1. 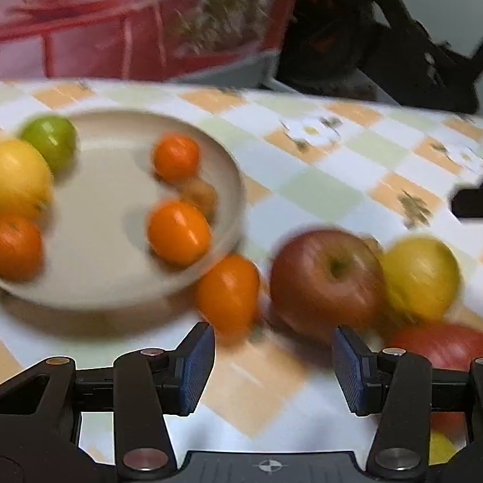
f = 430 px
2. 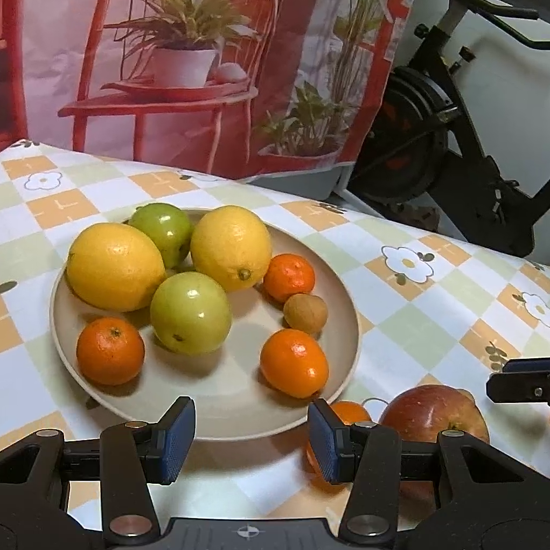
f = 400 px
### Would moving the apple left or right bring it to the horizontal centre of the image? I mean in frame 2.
Right.

